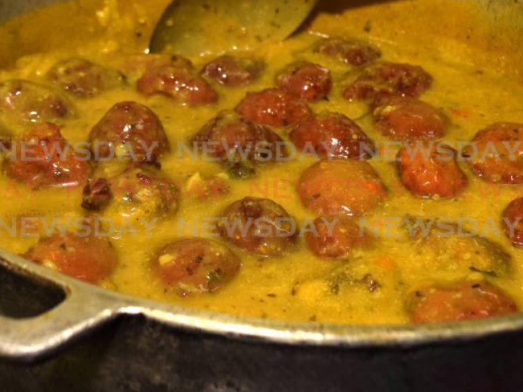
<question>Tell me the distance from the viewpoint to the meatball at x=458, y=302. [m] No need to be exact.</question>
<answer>About 0.57 m.</answer>
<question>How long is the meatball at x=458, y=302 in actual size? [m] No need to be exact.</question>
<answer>About 0.05 m.</answer>
